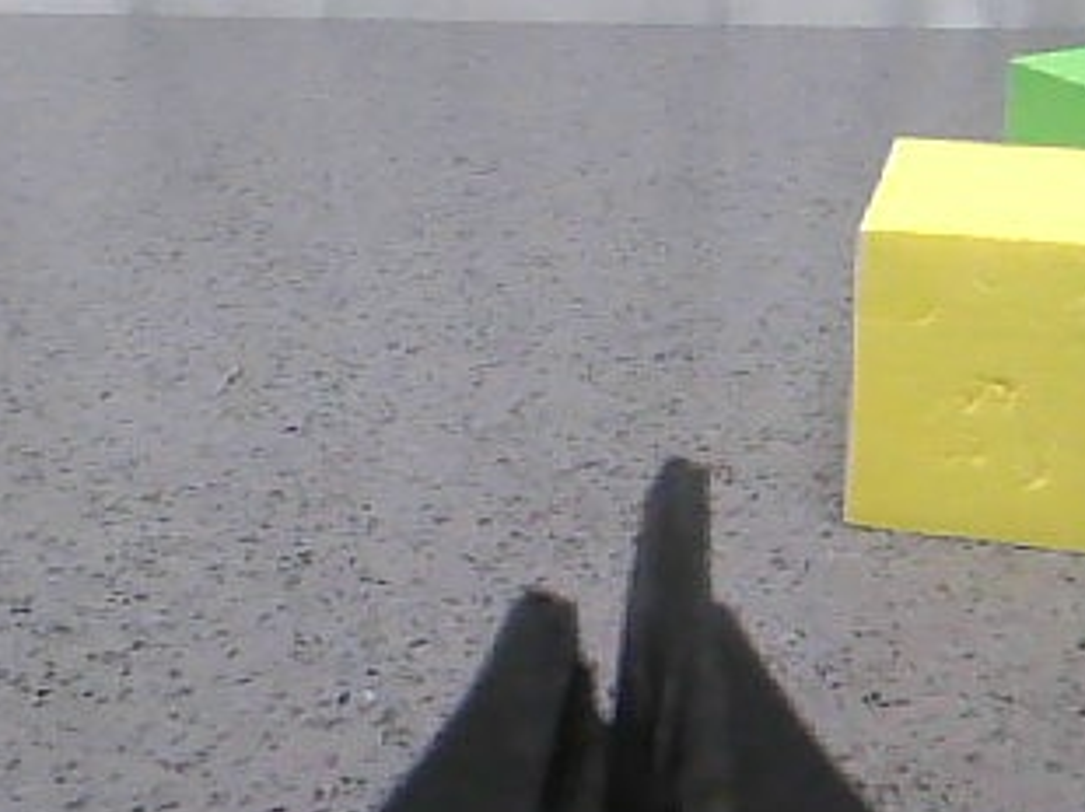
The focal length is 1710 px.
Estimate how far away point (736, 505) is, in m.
0.342
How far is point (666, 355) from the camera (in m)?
0.414
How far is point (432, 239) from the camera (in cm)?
49.4
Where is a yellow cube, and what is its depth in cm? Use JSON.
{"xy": [1030, 278], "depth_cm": 30.5}
